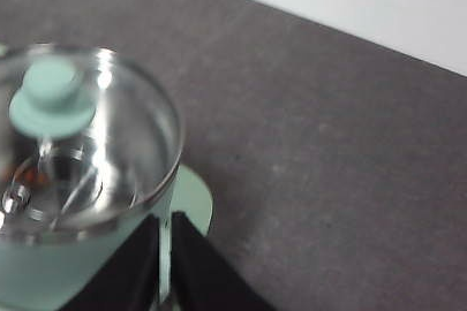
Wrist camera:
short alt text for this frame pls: Mint-green lidded pot on dark surface
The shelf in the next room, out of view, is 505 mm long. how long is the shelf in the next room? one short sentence The shelf in the next room is 505 mm long.
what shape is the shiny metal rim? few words Round, like a ring
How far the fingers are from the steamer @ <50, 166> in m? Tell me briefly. Roughly 0.241 metres.
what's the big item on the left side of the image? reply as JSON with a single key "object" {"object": "pot with a clear lid"}
